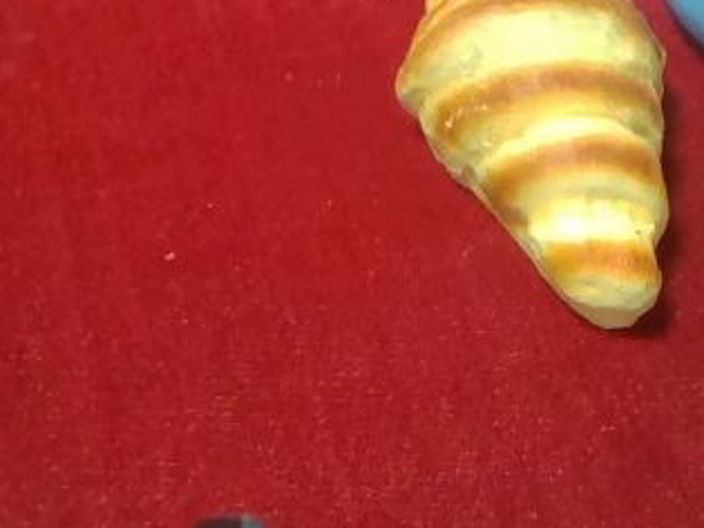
Of the two, the surface at (586, 269) and the surface at (260, 7), which is closest to the camera? Use a full sentence. -> Measured from the camera, the closer of the surface at (586, 269) and the surface at (260, 7) is the surface at (586, 269).
What's the distance to the surface at (611, 220) from the camera position? Use a full sentence. -> The surface at (611, 220) sits 374 millimeters from the camera.
Estimate the camera's range to the surface at (374, 101). Use a full sentence. -> Seen from the camera, the surface at (374, 101) lies at a depth of 423 millimeters.
What depth would a depth sensor at the camera report for the surface at (211, 224)? Use a full sentence. -> In this image, the depth of the surface at (211, 224) is roughly 397 millimeters.
Find the distance between the surface at (101, 50) and the camera. Use a full sentence. -> The camera is separated from the surface at (101, 50) by 430 millimeters.
Give the depth of the surface at (293, 10) relative to the camera. Use a full sentence. -> The surface at (293, 10) sits 442 millimeters from the camera.
Compute the norm of the vector from the surface at (374, 101) to the surface at (101, 50). Use a full sentence. -> The straight-line distance between the surface at (374, 101) and the surface at (101, 50) is 89 millimeters.
